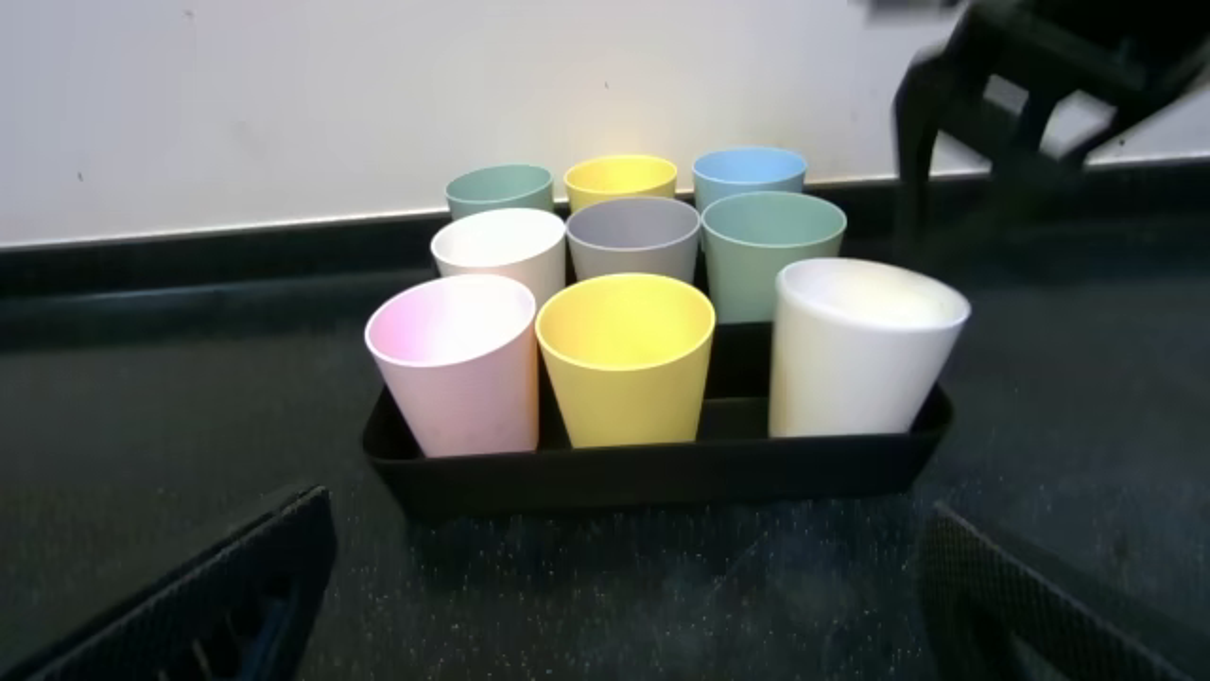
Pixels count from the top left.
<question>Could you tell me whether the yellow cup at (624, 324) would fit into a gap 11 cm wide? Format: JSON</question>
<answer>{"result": true}</answer>
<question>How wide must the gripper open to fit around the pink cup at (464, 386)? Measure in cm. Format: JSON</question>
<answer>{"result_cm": 7.4}</answer>
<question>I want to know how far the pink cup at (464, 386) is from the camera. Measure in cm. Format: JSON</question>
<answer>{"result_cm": 27.9}</answer>
